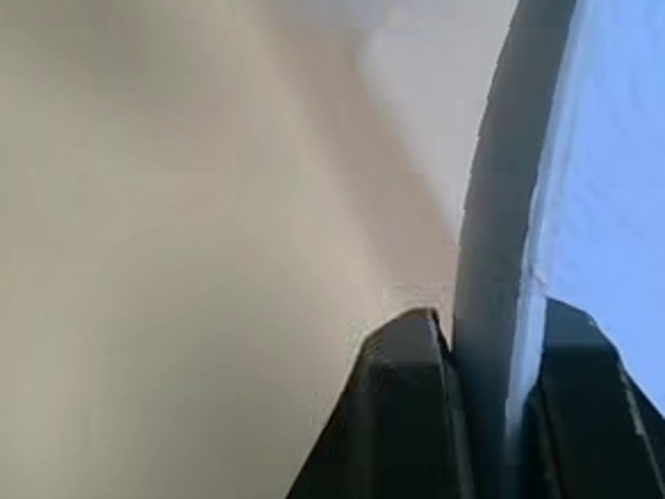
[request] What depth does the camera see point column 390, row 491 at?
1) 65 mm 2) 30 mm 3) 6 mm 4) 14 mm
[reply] 1) 65 mm
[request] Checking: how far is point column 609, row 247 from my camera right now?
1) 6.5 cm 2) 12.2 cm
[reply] 2) 12.2 cm
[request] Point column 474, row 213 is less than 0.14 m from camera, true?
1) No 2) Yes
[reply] 2) Yes
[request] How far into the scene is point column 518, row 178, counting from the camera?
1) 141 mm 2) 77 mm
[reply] 2) 77 mm
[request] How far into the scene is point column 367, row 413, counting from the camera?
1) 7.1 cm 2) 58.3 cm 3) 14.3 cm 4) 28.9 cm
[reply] 1) 7.1 cm
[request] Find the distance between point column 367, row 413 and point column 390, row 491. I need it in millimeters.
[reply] 8 mm
